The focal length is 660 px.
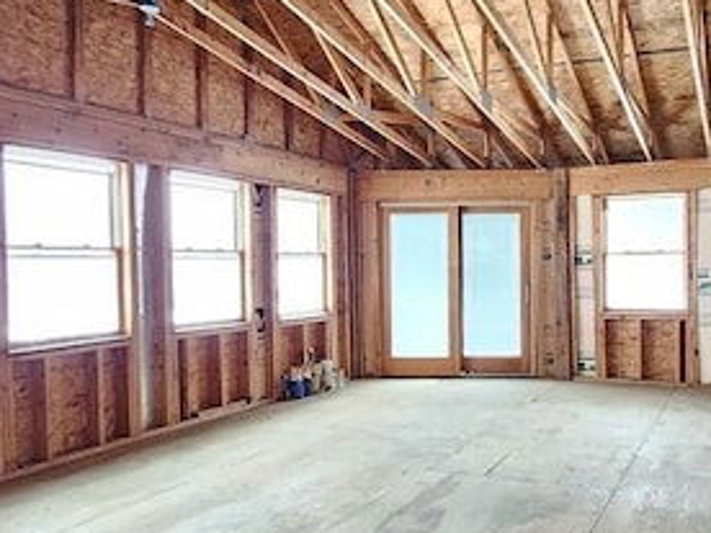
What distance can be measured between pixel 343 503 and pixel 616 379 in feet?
16.1

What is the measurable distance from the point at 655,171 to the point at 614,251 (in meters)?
1.06

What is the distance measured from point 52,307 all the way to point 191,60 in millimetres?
2590

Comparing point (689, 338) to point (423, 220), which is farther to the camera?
point (423, 220)

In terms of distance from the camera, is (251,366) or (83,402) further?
(251,366)

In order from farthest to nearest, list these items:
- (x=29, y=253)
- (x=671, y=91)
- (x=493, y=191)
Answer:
1. (x=493, y=191)
2. (x=671, y=91)
3. (x=29, y=253)

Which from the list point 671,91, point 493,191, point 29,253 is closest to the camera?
point 29,253

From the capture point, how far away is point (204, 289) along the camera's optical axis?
6682 millimetres

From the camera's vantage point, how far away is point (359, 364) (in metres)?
8.57

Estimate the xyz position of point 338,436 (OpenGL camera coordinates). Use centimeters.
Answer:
(-9, -143, -557)

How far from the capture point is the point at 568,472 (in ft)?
14.1

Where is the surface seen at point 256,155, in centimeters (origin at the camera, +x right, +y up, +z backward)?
(-96, 114, -708)

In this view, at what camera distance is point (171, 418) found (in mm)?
6134

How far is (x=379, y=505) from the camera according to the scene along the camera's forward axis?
387 cm

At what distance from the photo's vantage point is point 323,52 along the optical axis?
7097 millimetres

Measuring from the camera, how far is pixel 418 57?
6.89 metres

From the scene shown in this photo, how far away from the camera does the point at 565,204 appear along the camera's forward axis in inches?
313

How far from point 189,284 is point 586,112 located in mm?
4641

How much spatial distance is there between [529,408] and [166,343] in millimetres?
3468

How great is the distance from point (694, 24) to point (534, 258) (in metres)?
3.73

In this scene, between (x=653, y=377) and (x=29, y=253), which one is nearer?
(x=29, y=253)

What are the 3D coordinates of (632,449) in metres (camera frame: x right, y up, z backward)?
(2.14, -1.40, -4.75)

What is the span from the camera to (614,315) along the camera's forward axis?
764cm
